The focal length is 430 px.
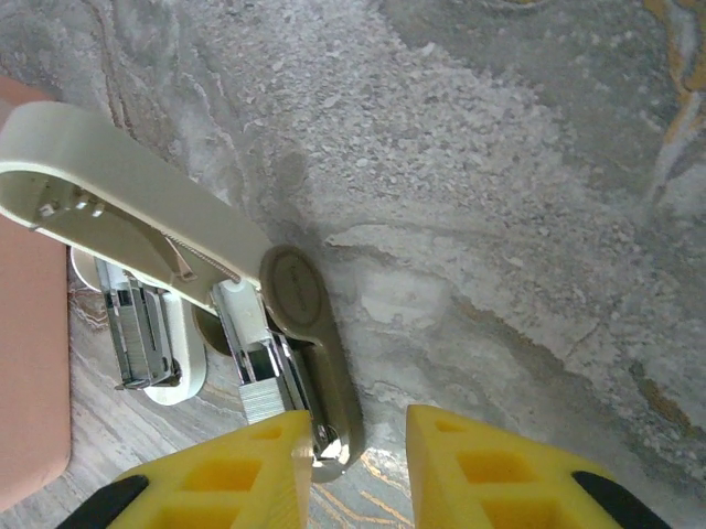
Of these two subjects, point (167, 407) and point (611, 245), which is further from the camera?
point (167, 407)

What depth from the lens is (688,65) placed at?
86mm

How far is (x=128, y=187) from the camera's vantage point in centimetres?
7.9

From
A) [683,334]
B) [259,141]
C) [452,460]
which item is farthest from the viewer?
[259,141]

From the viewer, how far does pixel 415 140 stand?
0.367 ft

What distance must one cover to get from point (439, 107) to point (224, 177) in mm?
73

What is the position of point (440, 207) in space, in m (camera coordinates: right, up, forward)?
(0.022, 0.015, 0.110)

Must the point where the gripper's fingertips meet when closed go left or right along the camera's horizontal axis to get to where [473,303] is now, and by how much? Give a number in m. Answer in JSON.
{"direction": "right", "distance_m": 0.029}

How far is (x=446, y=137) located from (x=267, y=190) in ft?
0.186

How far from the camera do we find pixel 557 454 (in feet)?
0.224

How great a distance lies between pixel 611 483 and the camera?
6.0cm

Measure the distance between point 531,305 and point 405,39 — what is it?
0.075 meters

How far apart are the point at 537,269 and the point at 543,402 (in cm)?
3.2

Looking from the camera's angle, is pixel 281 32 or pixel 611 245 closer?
pixel 611 245

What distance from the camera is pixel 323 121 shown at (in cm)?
12.4

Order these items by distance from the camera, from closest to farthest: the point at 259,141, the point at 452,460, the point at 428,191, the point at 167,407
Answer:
the point at 452,460, the point at 428,191, the point at 259,141, the point at 167,407

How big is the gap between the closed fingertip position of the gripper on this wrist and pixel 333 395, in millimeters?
24

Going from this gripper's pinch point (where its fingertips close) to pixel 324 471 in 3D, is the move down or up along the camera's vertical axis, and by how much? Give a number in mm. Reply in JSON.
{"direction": "down", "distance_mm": 22}

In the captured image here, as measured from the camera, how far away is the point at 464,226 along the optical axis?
0.107 m

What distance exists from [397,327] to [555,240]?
4.5cm

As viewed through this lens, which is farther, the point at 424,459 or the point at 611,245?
the point at 611,245

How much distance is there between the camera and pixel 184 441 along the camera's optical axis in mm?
155

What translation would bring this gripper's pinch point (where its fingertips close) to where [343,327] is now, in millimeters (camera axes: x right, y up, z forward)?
(-4, 17, 30)

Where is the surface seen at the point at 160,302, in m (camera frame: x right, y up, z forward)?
(-0.063, -0.012, 0.139)

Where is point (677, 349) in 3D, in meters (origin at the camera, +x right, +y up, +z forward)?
(0.067, -0.018, 0.089)

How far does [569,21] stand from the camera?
9.5 centimetres

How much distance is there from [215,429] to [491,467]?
10.6cm
